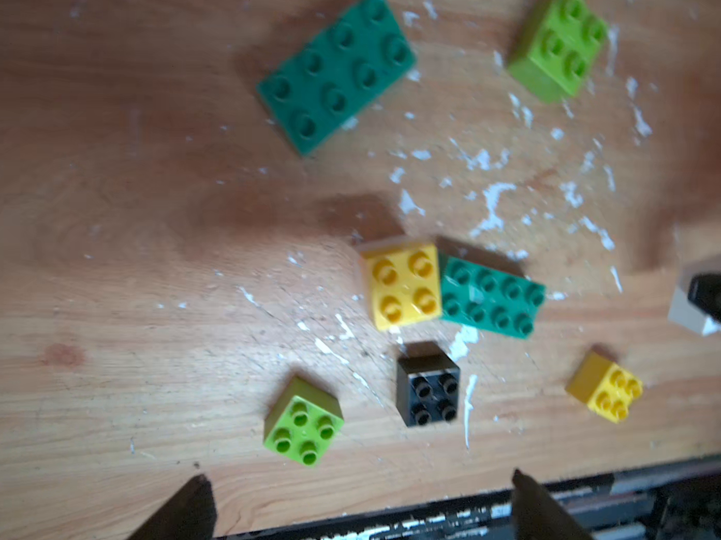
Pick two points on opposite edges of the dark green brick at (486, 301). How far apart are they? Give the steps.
Actual span ≈ 3.2 cm
Endpoints: (479, 329), (495, 269)
Span in the image = √((495 - 479)² + (329 - 269)²) = 62 px
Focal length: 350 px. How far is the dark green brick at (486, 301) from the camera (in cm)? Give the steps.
Depth = focal length · actual span / span in the image = 350 · 3.2 / 62 = 18.1 cm
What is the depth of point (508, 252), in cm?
20.7
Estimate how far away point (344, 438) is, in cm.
21.4
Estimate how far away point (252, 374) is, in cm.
19.1
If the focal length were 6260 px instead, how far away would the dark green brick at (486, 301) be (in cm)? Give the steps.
Depth = focal length · actual span / span in the image = 6260 · 3.2 / 62 = 323.1 cm
